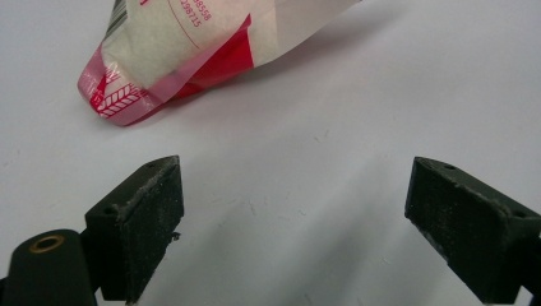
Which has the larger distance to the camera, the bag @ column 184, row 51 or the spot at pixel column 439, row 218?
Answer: The bag @ column 184, row 51 lies farther out.
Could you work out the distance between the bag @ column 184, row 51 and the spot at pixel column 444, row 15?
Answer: Around 190 millimeters.
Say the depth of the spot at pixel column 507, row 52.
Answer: Approximately 182 millimeters.
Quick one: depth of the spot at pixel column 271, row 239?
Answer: Around 123 millimeters.
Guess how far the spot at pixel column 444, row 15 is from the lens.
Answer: Somewhere near 200 millimeters.
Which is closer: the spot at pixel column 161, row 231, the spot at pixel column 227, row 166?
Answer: It's the spot at pixel column 161, row 231.
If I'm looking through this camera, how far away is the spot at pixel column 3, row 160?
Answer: About 141 millimeters from the camera.
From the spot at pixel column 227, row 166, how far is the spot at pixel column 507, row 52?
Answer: Estimated: 197 millimeters.
